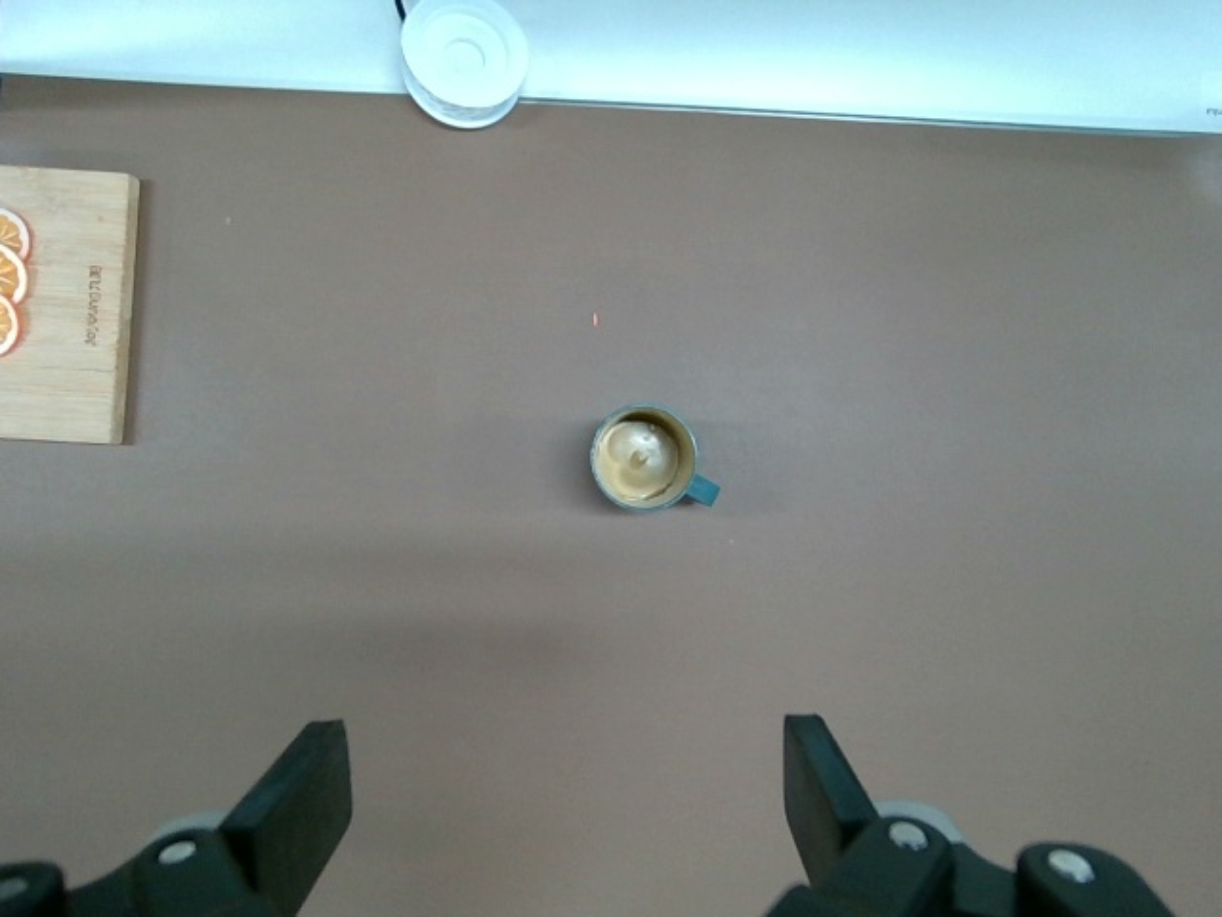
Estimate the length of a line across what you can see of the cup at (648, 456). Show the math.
Real size: about 9.1 cm
Opposite edges: (590, 462), (695, 452)
Size in the image = sqrt((695 - 590)^2 + (462 - 452)^2) = 105 px
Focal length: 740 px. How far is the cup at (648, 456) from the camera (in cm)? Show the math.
Depth = focal length * real size / size in the image = 740 * 9.1 / 105 = 64.1 cm
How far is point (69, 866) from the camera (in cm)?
64.8
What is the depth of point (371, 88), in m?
0.66
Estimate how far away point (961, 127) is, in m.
0.67
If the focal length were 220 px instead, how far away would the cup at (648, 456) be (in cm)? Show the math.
Depth = focal length * real size / size in the image = 220 * 9.1 / 105 = 19.1 cm
